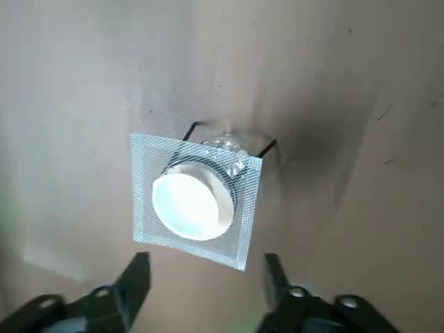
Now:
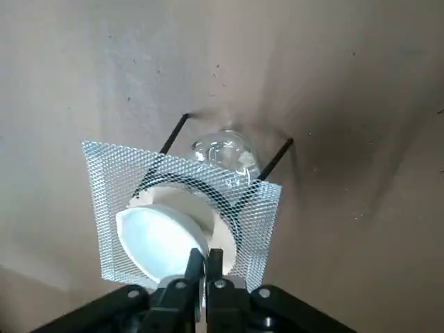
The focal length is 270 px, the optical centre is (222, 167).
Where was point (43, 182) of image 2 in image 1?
[71, 180]
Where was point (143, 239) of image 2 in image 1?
[170, 200]
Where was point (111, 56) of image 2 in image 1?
[139, 78]
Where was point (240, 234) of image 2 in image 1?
[236, 199]
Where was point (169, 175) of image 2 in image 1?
[189, 156]
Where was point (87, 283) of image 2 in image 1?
[100, 273]
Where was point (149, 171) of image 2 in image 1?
[175, 153]
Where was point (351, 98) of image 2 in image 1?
[317, 110]
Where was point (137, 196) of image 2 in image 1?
[165, 172]
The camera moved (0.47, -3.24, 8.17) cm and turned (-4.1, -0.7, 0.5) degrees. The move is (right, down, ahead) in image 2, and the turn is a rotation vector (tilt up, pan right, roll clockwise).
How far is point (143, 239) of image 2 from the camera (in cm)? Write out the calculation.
Same point in image 1: (170, 200)
Lens distortion: small
Without the rotation = (170, 200) rotated by (4.1, 0.7, -0.5) degrees = (174, 181)
Disparity in y = 181 - 239 = -58 px
Pixels from centre = 181 - 167 = 14 px
Depth = (focal length * move down - pixels from centre * move ahead) / disparity = (270 * (-3.24) - 14 * 8.17) / (-58) = (-874.8 - 114.38) / (-58) = -989.18 / (-58) = 17.1 cm
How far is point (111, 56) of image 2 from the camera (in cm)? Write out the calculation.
Same point in image 1: (139, 78)
Lens distortion: small
Without the rotation = (139, 78) rotated by (4.1, 0.7, -0.5) degrees = (140, 57)
Disparity in x = 140 - 111 = 29 px
Pixels from centre = 140 - 222 = -82 px
Depth = (focal length * move right - pixels from centre * move ahead) / disparity = (270 * 0.47 - (-82) * 8.17) / 29 = (126.9 - (-669.94)) / 29 = 796.84 / 29 = 27.5 cm
